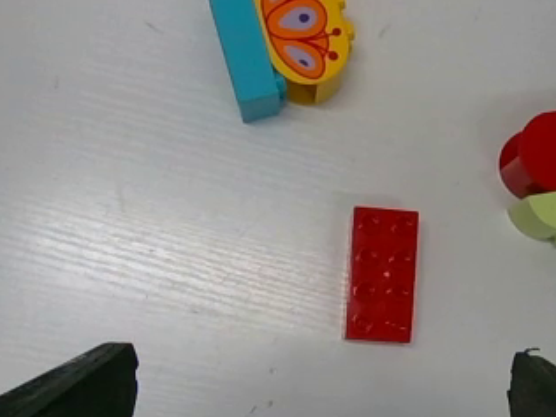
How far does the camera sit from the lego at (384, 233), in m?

0.329

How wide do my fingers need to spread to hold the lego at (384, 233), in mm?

30

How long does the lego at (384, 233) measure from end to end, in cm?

6.2

